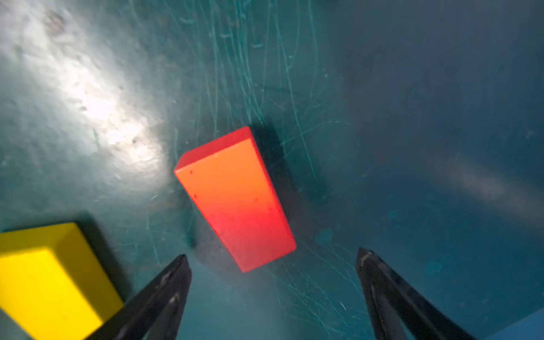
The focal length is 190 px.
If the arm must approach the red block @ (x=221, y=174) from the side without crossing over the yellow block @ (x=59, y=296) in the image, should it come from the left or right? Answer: right
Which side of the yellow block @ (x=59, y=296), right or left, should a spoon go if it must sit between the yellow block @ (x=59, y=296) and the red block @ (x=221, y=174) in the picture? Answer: right
